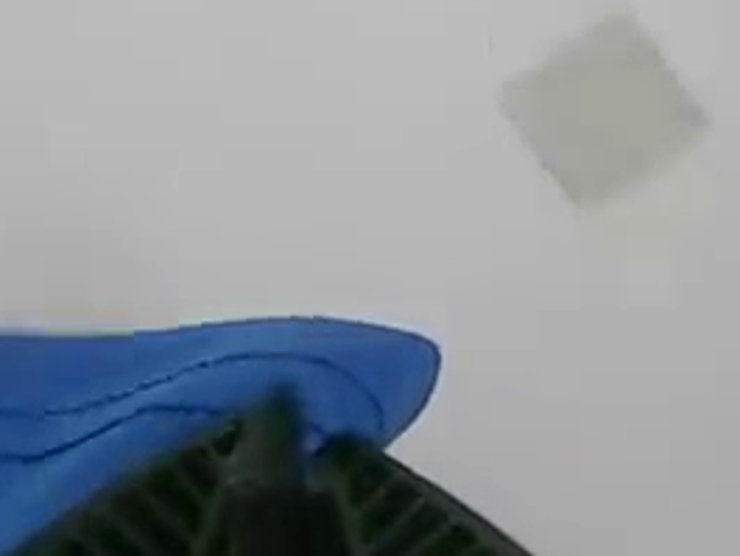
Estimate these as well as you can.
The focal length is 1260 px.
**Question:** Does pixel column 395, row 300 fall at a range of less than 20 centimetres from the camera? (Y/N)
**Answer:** N

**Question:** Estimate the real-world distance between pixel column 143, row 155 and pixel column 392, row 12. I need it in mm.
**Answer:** Somewhere around 114 millimetres.

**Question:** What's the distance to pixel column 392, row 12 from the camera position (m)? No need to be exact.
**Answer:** I'd estimate 0.47 metres.

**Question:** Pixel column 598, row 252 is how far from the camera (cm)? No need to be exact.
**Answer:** About 46 centimetres from the camera.

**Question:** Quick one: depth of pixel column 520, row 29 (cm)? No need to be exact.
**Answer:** It's roughly 46 centimetres from the lens.

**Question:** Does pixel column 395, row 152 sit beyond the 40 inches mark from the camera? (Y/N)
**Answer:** N

